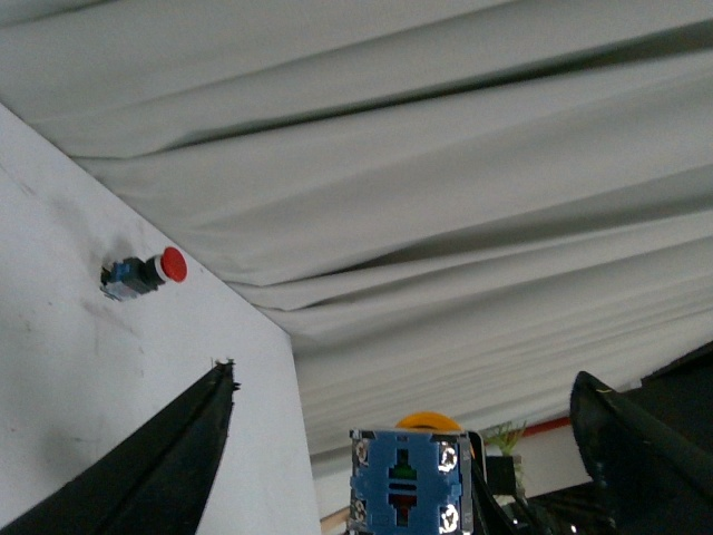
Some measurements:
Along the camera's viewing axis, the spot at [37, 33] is 32 centimeters out.
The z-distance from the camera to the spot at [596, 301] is 96 centimeters.
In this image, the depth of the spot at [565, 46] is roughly 40 centimeters.
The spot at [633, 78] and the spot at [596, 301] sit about 61 centimeters from each other.
